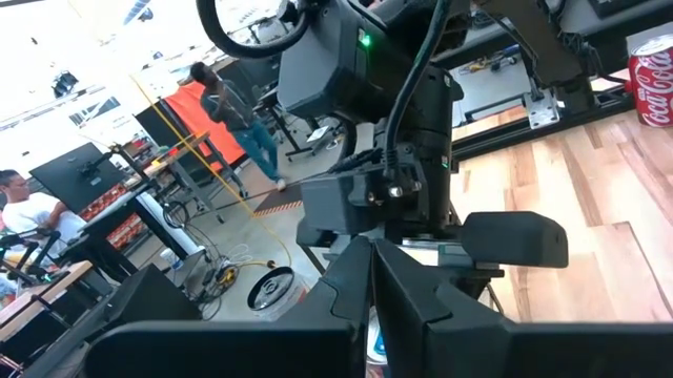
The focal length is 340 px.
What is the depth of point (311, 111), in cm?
20.1
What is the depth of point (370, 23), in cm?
19.3
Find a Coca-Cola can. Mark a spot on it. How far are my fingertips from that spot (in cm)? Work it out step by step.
Where the fingertips would meet: at (371, 251), depth ≈ 11.0 cm
Coca-Cola can: at (650, 61), depth ≈ 47.2 cm
Forward = object depth − fingertip depth = 47.2 − 11.0 = 36.2 cm
Right of the fingertips ≈ 42.4 cm
Down from the fingertips ≈ -20.2 cm
Distance = √(forward² + right² + down²) = √(36.2² + 42.4² + (-20.2)²) = 59.3 cm
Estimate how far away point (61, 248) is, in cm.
259.3
